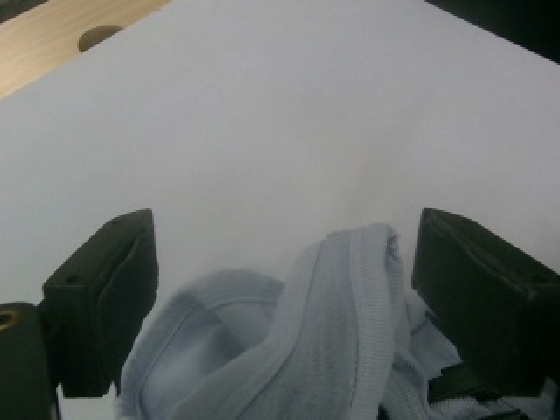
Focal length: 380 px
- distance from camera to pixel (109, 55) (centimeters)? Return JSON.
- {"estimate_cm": 29.2}
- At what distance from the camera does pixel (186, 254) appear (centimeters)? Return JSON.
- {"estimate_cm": 22.4}
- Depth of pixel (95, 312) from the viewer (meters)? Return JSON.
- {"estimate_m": 0.065}
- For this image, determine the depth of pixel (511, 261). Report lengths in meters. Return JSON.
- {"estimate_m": 0.075}
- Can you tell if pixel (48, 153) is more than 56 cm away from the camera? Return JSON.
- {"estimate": false}
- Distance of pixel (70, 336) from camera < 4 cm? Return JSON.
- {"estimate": false}
